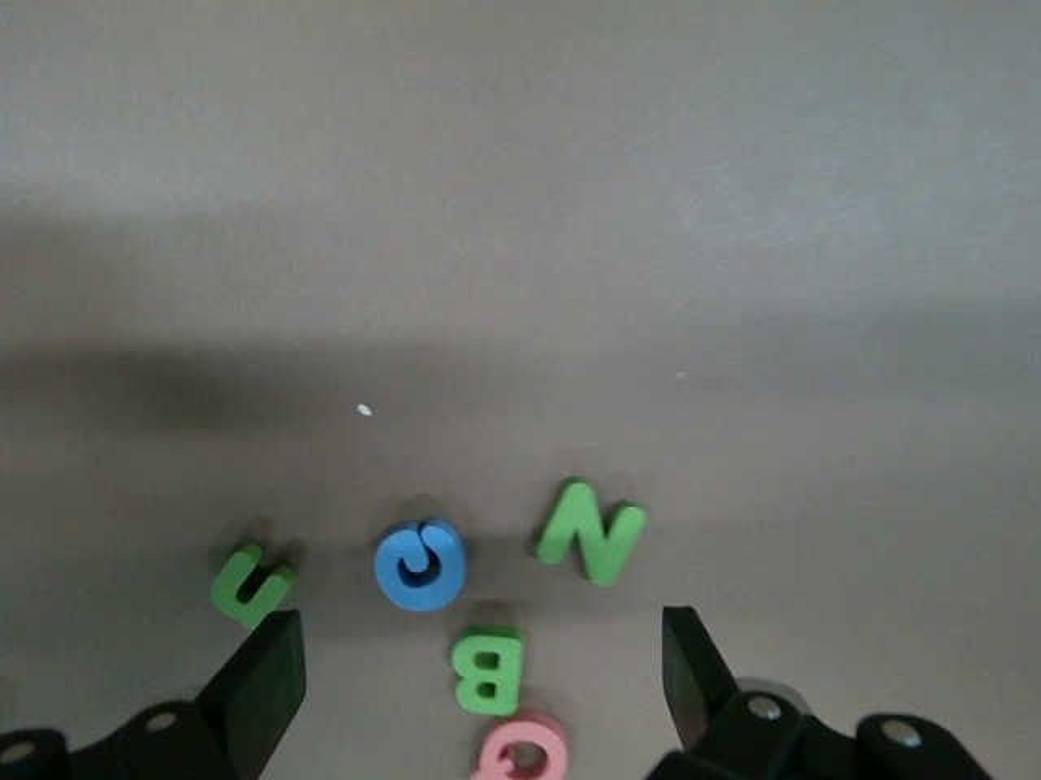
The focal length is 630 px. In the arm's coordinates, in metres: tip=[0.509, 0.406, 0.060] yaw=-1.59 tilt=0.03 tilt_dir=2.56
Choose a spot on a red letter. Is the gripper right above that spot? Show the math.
Red letter: at (524, 753)
Where the gripper would land: (495, 534)
Error right in the picture ≈ 0.009 m
Error up in the picture ≈ -0.087 m
Picture right, in the arm's axes = (cos(yaw), sin(yaw)) = (cos(-1.59), sin(-1.59)) = (-0.019, -1.000)
Picture up, in the arm's axes = (-sin(yaw), cos(yaw)) = (1.000, -0.019)
Move = error right × picture right + error up × picture up = 0.009 × (-0.019, -1.000) + (-0.087) × (1.000, -0.019) = (-0.087, -0.007) m
New position = tip + move = (0.509, 0.406) + (-0.087, -0.007) = (0.422, 0.399) m
Length of the move = √((-0.087)² + (-0.007)²) = 0.087 m
Lined up (within 0.02 m)? 0.087 ≥ 0.02, so no
